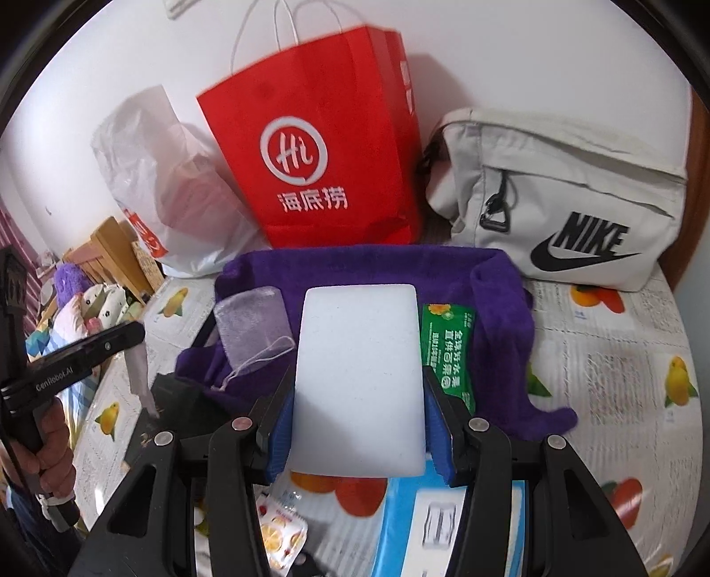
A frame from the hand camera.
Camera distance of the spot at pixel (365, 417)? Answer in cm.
Maybe 9.4 centimetres.
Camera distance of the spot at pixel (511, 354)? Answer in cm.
Maybe 19.1 centimetres.
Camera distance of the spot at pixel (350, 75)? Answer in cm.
Maybe 18.1 centimetres.
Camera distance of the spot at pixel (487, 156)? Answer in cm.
Maybe 21.8 centimetres.
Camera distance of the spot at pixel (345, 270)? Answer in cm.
Maybe 32.4 centimetres.
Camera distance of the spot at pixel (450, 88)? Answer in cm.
Maybe 25.4 centimetres.
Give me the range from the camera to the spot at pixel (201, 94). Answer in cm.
21.7 centimetres, roughly.
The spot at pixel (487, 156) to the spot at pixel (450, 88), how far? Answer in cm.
About 13.5 centimetres apart.
